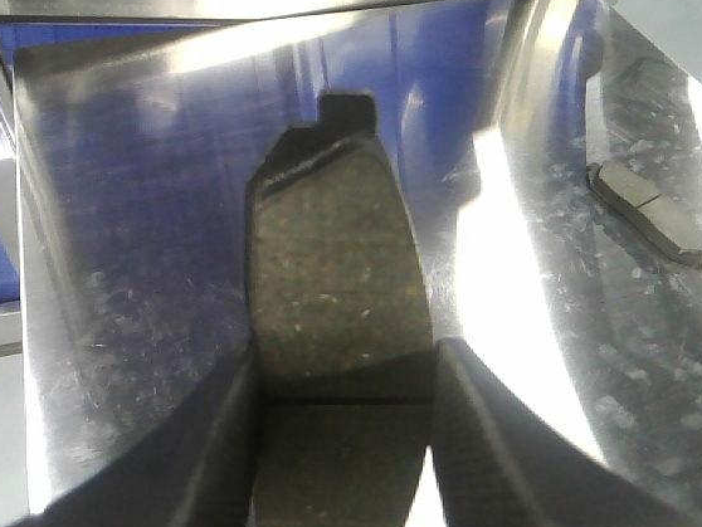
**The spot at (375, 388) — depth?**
0.118m

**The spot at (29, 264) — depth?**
0.400m

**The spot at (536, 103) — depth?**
0.562m

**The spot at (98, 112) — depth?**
0.495m

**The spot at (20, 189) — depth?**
0.438m

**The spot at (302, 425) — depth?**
0.118m

